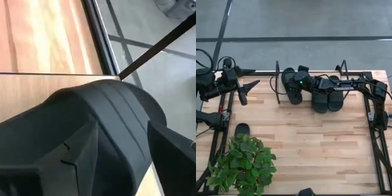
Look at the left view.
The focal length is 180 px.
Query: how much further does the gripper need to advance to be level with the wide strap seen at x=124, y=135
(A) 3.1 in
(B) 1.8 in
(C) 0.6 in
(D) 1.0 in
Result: D
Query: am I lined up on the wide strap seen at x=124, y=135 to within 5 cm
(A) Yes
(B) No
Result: A
